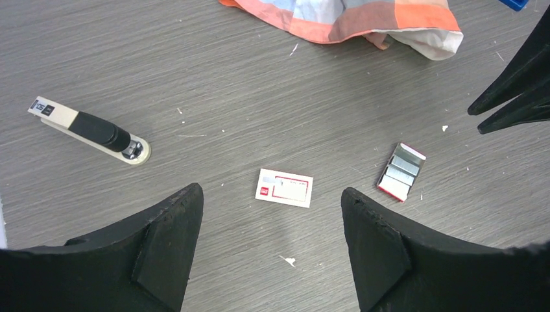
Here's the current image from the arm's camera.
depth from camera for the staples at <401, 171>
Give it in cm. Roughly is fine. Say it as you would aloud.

thirty-six centimetres

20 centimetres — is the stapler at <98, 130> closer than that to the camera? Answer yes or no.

no

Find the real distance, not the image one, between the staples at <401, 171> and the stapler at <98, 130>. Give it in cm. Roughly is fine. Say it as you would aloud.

thirty-seven centimetres

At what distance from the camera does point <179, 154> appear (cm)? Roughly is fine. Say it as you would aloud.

thirty-seven centimetres

